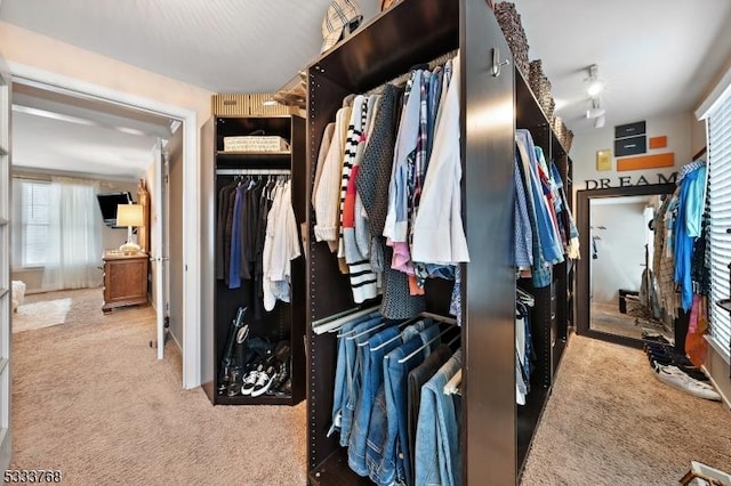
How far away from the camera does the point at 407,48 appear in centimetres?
114

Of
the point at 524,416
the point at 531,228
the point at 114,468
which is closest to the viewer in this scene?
the point at 531,228

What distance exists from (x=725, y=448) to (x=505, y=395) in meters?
1.63

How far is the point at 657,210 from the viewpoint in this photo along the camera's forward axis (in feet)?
9.43

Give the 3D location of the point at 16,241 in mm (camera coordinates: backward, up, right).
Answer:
(-5168, 30, -6157)

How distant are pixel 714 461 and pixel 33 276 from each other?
346 inches

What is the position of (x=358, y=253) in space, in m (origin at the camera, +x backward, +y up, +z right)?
(-1.10, -0.04, -0.03)

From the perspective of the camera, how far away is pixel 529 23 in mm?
1628

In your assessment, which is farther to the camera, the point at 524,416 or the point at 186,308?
the point at 186,308

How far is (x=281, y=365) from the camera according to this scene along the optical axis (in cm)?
222

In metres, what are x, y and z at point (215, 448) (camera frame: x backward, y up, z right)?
(-1.61, -1.13, -0.83)

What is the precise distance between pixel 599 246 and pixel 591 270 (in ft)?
0.91

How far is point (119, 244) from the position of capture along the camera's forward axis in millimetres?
6305

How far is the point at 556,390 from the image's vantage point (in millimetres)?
2168

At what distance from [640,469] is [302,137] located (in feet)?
8.66

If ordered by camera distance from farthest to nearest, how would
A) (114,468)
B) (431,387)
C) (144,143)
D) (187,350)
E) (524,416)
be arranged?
(144,143) → (187,350) → (524,416) → (114,468) → (431,387)

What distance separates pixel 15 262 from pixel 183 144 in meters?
5.93

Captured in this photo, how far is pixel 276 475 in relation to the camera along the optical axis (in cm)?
143

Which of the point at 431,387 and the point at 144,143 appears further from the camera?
the point at 144,143

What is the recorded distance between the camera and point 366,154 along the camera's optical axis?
39.1 inches

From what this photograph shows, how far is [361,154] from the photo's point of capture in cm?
109

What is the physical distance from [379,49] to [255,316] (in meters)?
2.04
